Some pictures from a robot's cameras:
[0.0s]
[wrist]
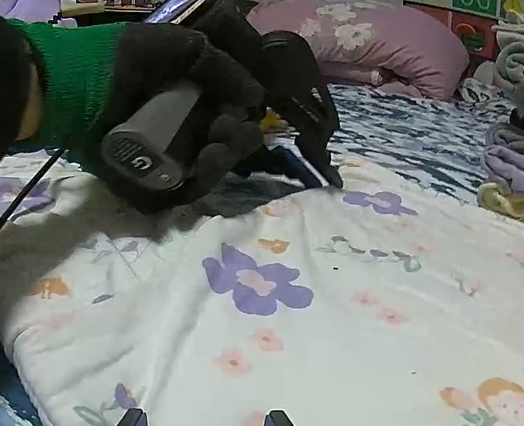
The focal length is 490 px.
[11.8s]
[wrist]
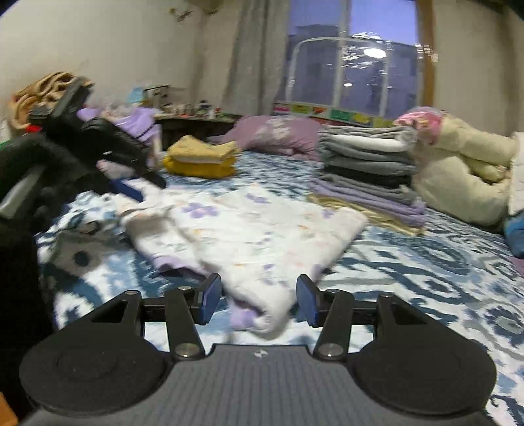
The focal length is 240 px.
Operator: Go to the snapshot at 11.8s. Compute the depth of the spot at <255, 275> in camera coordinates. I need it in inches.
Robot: I'd say 8.2 in.
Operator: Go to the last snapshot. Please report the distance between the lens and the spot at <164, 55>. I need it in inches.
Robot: The camera is 67.6 in from the spot at <164, 55>.
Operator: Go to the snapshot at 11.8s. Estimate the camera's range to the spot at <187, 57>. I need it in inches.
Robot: About 76.4 in from the camera.
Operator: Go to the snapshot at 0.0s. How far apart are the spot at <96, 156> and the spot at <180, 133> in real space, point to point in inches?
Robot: Straight line: 1.6 in.
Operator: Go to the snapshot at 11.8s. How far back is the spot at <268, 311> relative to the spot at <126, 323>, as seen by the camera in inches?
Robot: 4.5 in farther.
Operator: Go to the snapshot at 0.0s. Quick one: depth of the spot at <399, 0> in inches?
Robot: Roughly 64.3 in.
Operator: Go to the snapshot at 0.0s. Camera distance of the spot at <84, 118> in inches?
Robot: It's 8.5 in away.
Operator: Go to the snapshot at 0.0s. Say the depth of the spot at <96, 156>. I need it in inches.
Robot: Depth: 9.1 in.
